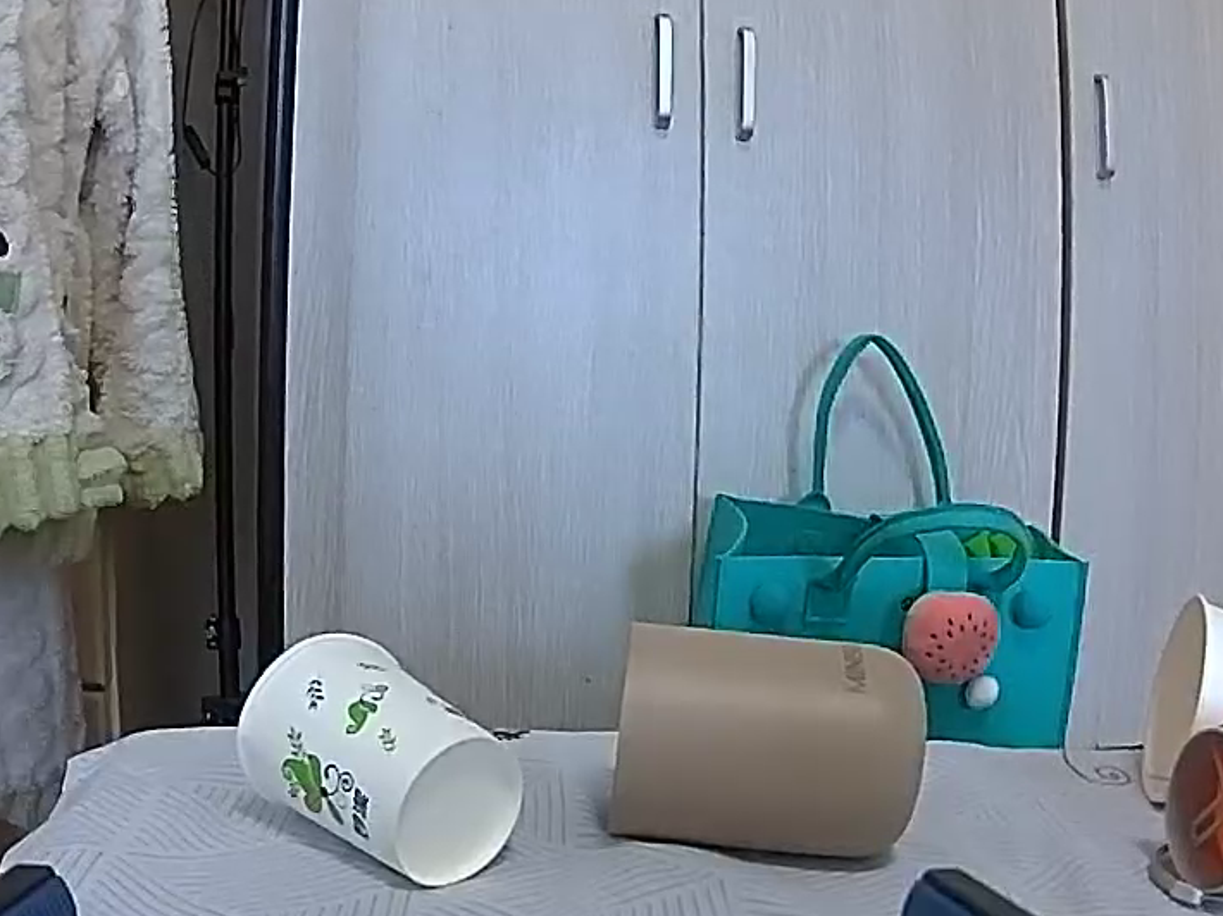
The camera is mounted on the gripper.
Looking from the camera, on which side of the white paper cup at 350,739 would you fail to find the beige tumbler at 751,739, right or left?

left

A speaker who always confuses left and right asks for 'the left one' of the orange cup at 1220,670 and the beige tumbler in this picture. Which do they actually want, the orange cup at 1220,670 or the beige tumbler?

the orange cup

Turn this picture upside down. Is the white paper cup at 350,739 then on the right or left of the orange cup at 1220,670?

right

